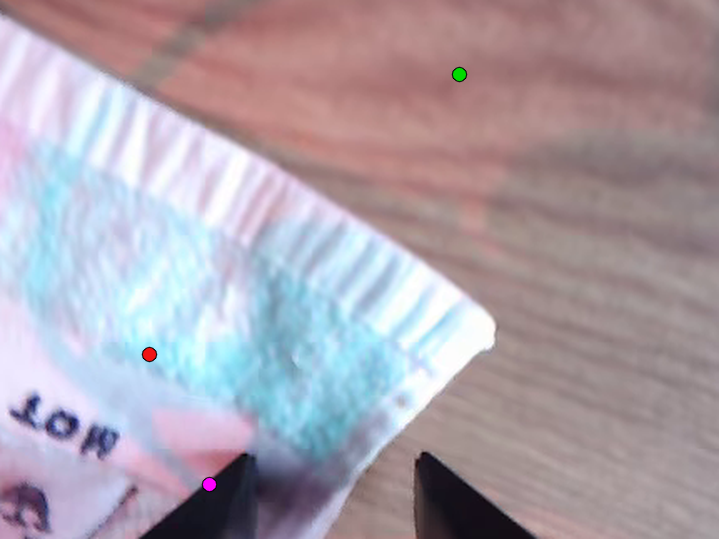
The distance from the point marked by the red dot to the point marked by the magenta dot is 31 millimetres.
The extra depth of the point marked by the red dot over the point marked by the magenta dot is 21 millimetres.
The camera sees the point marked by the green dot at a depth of 118 millimetres.
